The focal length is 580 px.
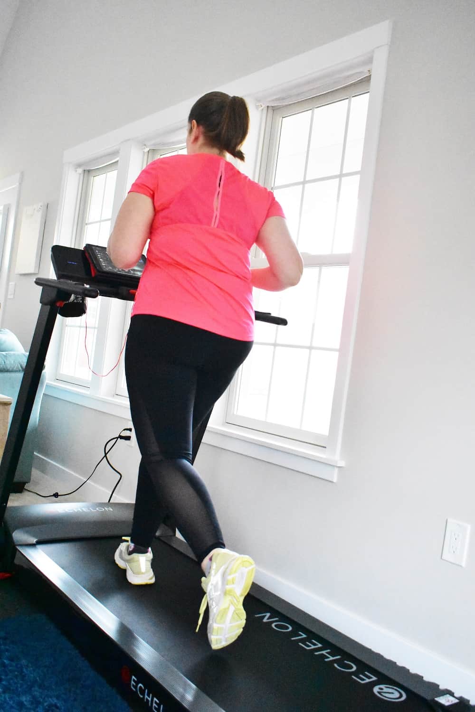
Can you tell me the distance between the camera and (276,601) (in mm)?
1740

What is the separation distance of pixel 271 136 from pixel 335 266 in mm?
736

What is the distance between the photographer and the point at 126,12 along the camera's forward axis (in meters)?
3.39

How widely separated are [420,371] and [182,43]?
2159 mm

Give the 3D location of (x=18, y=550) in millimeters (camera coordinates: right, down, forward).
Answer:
(-690, 614, 1817)

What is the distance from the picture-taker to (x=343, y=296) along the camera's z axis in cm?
215

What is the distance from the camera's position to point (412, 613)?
66.0 inches

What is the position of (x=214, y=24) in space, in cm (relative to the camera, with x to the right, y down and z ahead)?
(-11, -156, 271)

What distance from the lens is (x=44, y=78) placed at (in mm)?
4230

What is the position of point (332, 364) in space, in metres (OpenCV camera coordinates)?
(0.36, 0.03, 2.16)

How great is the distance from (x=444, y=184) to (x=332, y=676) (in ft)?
4.55

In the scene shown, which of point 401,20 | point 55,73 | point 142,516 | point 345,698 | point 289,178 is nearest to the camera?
point 345,698

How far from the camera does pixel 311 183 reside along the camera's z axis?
232 cm

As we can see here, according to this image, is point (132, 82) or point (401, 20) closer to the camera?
point (401, 20)

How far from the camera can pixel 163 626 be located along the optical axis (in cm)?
148

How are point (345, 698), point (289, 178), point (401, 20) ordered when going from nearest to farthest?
point (345, 698) < point (401, 20) < point (289, 178)

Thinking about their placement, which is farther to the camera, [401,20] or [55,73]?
[55,73]

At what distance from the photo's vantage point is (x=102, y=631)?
1.39 metres

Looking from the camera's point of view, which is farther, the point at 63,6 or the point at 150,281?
the point at 63,6

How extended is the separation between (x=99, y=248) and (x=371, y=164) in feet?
3.10

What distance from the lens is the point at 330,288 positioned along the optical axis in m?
2.19

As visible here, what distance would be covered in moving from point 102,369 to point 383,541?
1948 mm

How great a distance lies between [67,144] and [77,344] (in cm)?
133
